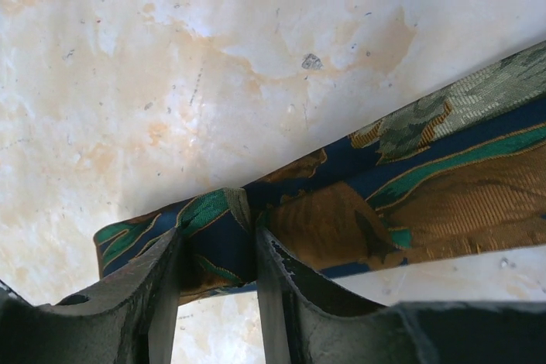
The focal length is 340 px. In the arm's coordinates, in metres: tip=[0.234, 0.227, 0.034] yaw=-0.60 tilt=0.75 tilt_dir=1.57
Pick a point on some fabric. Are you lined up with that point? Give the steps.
Fabric: pixel (427, 189)
Going straight down, the gripper lands at: (218, 234)
Error right in the image ≈ 0.077 m
Error up in the image ≈ 0.029 m
Image right, in the arm's axes = (cos(yaw), sin(yaw)) = (cos(-0.60), sin(-0.60)) = (0.825, -0.565)
Image up, in the arm's axes = (-sin(yaw), cos(yaw)) = (0.565, 0.825)
Move = error right × image right + error up × image up = 0.077 × (0.825, -0.565) + 0.029 × (0.565, 0.825) = (0.080, -0.020) m
Target = tip + move = (0.234, 0.227) + (0.080, -0.020) = (0.314, 0.207) m
Distance to move = √(0.080² + (-0.020)²) = 0.082 m
Lined up (within 0.02 m)? 0.082 ≥ 0.02, so no
